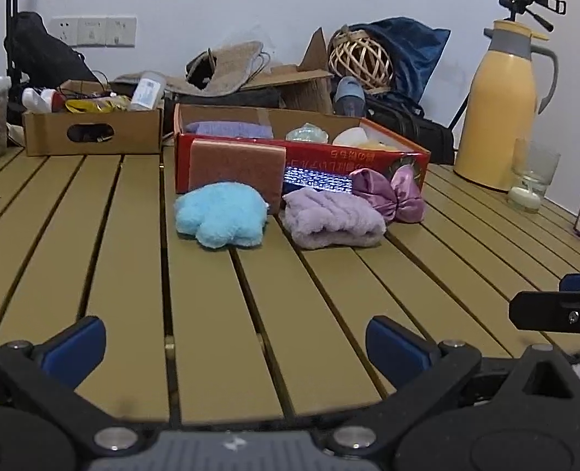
(1) Distance from camera: which is greater, the spot at (403, 0) or the spot at (175, 23)? Tell me briefly.
Solution: It would be the spot at (403, 0).
(2) distance from camera to the spot at (486, 12)? Tell me briefly.
Solution: Somewhere near 127.7 centimetres.
(3) Quick one: depth of the spot at (309, 105)? Tell me briefly.
Solution: 85.0 centimetres, roughly.
(4) Find the distance between the spot at (270, 284) and the camera. Tell me briefly.
Solution: Somewhere near 31.6 centimetres.
(5) Q: distance between the spot at (564, 89) and the spot at (270, 284)? Tell me briefly.
Solution: approx 220.8 centimetres
